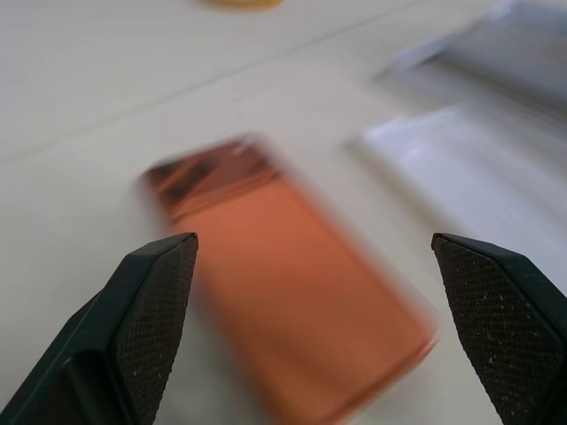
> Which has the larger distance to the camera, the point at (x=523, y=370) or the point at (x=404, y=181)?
the point at (x=404, y=181)
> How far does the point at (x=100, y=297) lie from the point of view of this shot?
roughly 0.064 m
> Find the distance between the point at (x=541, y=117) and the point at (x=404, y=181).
roughly 0.135 m
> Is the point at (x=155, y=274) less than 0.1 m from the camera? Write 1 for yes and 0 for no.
1
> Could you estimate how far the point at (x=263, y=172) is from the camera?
roughly 0.185 m
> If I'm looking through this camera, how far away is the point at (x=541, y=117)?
roughly 0.244 m
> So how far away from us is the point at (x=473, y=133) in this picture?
roughly 0.229 m
